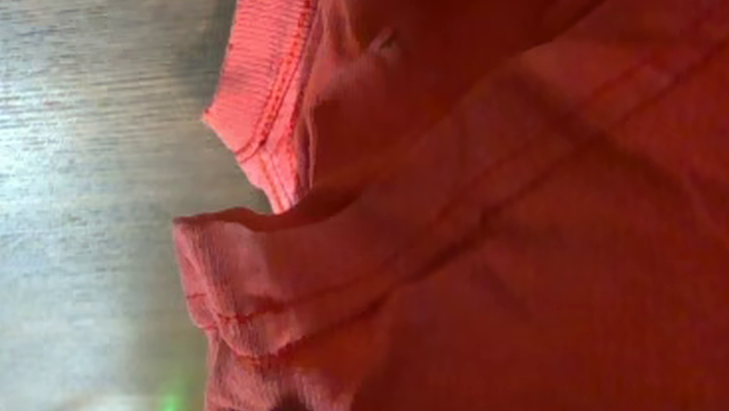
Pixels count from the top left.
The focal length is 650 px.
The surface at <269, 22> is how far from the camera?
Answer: Approximately 15.0 centimeters.
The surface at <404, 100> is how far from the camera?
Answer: Approximately 14.6 centimeters.
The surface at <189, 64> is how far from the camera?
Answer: Approximately 16.4 centimeters.
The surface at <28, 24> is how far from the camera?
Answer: Approximately 15.4 centimeters.
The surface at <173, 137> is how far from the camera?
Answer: Approximately 18.0 centimeters.
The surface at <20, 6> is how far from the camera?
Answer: Approximately 15.0 centimeters.
